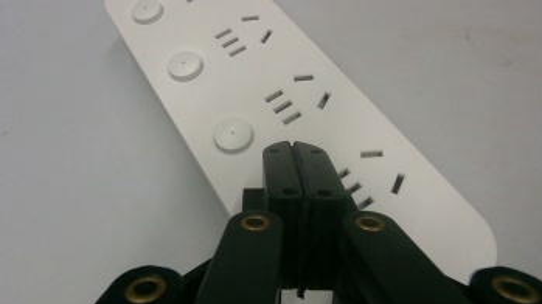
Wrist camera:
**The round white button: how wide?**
0.6 in

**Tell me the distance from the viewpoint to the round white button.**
5.0 in

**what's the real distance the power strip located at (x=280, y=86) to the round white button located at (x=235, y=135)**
1.1 in

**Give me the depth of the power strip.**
5.3 in

